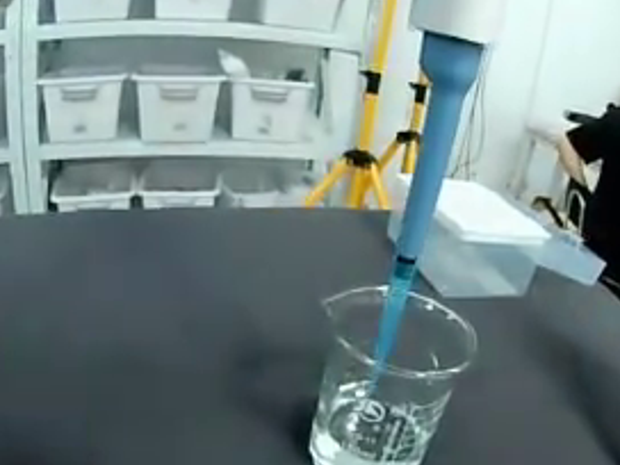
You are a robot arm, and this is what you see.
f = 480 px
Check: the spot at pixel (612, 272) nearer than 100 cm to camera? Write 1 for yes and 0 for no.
0

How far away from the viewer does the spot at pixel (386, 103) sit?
222 cm.

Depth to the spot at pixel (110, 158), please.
178 cm.

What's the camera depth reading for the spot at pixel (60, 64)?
164 cm.

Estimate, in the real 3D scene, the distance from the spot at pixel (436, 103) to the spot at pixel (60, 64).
191 cm.

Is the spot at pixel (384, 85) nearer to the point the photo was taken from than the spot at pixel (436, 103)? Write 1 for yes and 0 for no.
0

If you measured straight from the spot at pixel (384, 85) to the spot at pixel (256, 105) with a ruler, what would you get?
82 cm.

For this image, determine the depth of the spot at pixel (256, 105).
161 cm.

